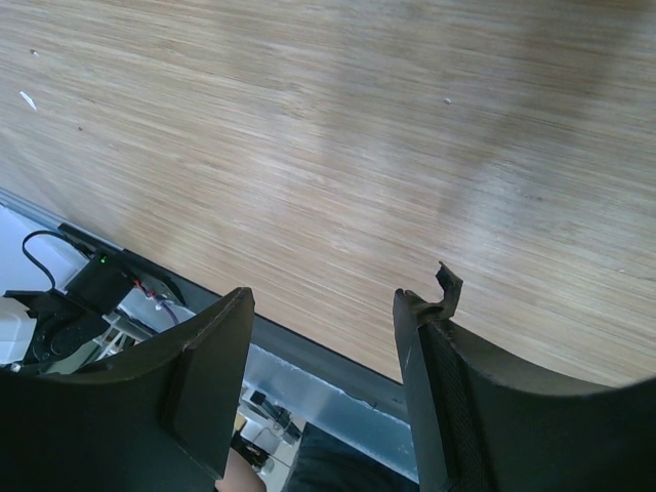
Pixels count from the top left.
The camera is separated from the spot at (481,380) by 66 millimetres.
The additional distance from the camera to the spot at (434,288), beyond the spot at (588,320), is 41 millimetres.
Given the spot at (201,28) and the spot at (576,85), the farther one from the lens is the spot at (201,28).
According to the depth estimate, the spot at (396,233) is 186 millimetres from the camera.
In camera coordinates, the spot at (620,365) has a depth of 179 millimetres.
